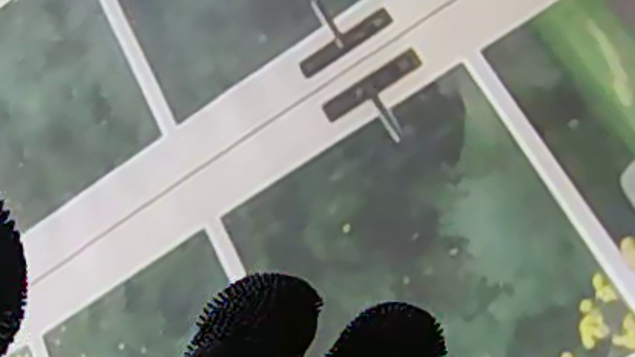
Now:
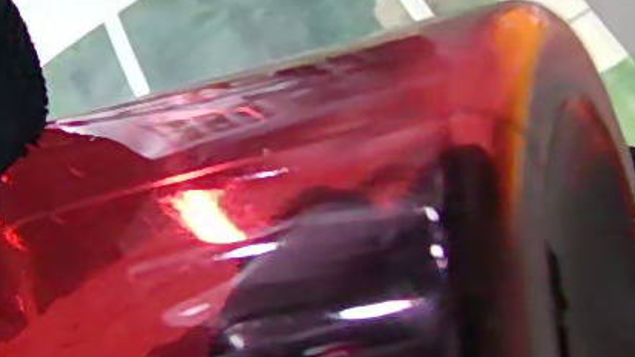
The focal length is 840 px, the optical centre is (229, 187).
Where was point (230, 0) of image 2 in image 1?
out of view
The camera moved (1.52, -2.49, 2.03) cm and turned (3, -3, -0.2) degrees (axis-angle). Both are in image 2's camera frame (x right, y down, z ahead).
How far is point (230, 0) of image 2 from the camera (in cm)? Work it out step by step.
In image 1: out of view, so can't triangulate
Depth: about 68.0 cm
